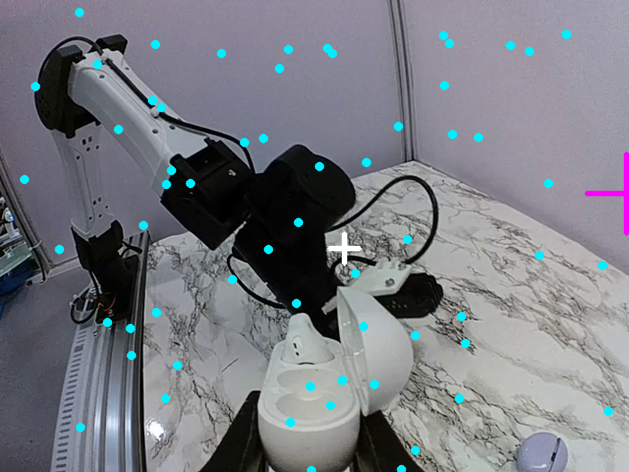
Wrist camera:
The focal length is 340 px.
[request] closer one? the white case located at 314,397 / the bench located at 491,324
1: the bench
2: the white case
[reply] 2: the white case
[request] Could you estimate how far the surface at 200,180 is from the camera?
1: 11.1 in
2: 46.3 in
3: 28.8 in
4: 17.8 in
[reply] 1: 11.1 in
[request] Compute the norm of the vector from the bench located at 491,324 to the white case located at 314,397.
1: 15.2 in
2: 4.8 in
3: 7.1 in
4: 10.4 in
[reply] 1: 15.2 in
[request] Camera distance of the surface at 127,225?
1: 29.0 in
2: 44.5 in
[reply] 1: 29.0 in
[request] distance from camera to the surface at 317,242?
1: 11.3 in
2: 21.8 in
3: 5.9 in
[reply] 1: 11.3 in
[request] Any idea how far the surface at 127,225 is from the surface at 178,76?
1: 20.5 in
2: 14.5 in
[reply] 2: 14.5 in
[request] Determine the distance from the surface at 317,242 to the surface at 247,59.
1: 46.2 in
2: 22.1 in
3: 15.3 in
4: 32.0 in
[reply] 2: 22.1 in
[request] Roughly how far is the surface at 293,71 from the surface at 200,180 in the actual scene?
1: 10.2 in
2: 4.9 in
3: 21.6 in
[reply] 3: 21.6 in
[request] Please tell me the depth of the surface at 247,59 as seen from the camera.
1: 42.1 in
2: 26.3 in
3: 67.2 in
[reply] 2: 26.3 in
